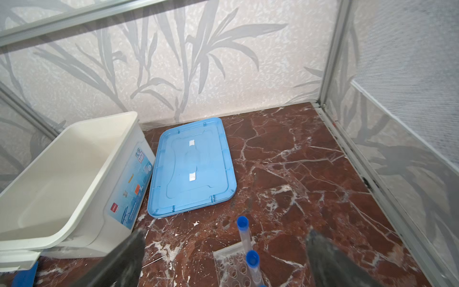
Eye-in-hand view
### Keeping the blue-capped test tube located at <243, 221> where it is, which way must the white bin located at <67, 202> be moved to reach it, right or left?
right

### If the robot picked up the blue lid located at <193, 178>, would it need to carry it left or right to reach the white bin located at <67, 202>?
left

### Does the blue lid measure wider than 0.35 metres?
no

